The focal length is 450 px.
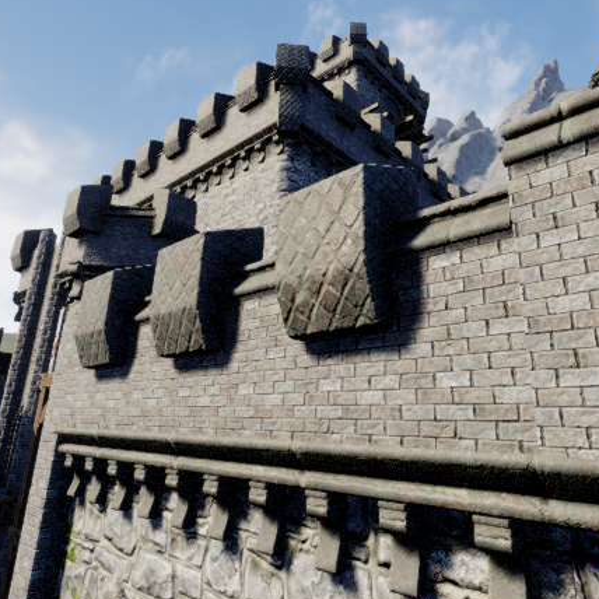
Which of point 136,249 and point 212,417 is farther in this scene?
point 136,249

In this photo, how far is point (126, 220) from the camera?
725 inches

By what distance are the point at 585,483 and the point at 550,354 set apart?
974 millimetres

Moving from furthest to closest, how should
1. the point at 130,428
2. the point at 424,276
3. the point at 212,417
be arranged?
the point at 130,428, the point at 212,417, the point at 424,276

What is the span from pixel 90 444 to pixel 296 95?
14616mm

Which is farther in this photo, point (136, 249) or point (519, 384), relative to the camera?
point (136, 249)

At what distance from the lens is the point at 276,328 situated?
607 cm

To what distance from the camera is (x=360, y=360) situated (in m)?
4.99

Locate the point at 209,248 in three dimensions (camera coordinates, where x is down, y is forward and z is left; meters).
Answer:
(-0.80, 6.93, 1.37)

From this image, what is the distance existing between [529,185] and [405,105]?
3905cm

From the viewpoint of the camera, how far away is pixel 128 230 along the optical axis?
18.3 meters

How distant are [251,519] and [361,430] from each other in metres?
2.60

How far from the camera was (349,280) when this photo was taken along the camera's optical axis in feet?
15.6

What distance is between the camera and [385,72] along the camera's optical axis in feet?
120

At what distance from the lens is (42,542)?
32.1ft

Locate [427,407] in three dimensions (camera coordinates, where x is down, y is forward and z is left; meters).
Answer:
(1.04, 4.32, -1.25)

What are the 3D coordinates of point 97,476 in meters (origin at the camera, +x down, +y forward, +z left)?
(3.50, 9.30, 4.00)

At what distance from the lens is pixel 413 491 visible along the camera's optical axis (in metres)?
4.32

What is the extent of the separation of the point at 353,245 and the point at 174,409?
432 centimetres

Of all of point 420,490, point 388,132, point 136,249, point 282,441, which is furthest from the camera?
point 388,132

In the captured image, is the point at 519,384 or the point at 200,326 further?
the point at 200,326

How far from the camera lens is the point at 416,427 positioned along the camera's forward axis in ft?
14.3

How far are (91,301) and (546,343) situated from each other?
844 centimetres
